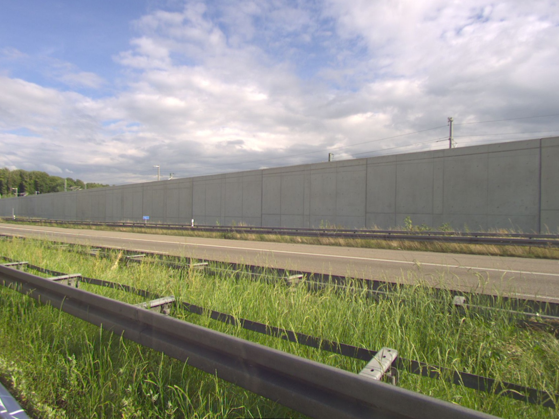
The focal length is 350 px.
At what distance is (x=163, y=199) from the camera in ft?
135

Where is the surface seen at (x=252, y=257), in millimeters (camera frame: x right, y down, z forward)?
(-1075, 1856, 13882)

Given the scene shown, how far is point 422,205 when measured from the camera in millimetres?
23368

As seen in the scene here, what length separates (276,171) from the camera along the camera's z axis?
30.8 m

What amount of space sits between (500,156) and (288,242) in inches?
523

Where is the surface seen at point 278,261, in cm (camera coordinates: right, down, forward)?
(-6, 181, 1267)

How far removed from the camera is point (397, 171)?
24.3 meters

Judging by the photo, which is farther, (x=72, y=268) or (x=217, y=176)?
(x=217, y=176)

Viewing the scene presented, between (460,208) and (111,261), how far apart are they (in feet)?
68.7

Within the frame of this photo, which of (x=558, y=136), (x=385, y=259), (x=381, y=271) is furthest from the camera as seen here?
(x=558, y=136)

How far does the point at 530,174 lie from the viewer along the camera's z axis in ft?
65.4

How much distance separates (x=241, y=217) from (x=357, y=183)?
478 inches

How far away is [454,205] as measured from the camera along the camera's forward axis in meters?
22.2

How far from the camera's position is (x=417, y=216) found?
23.5 metres

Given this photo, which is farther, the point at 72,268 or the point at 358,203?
the point at 358,203

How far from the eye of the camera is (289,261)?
12.4 metres

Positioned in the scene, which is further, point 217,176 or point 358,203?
point 217,176

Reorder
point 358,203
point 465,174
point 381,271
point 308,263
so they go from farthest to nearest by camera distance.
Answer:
point 358,203 → point 465,174 → point 308,263 → point 381,271

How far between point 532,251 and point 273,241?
529 inches

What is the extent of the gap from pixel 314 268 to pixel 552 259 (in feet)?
33.1

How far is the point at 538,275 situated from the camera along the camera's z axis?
980 cm

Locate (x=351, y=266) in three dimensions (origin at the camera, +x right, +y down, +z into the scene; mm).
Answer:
(2282, 1761, 11209)

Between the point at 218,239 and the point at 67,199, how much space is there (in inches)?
1787
